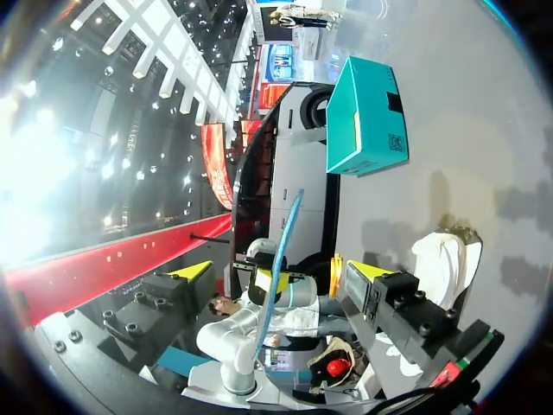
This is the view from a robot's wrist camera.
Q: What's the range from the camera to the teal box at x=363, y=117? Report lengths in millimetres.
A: 363 mm
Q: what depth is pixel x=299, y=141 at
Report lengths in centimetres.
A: 91.7 cm
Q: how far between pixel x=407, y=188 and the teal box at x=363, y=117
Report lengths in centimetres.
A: 20.4 cm
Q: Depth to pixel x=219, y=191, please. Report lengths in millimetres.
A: 6944 mm
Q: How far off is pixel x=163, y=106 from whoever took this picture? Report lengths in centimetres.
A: 500.4 cm
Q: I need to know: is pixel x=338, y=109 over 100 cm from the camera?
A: nope
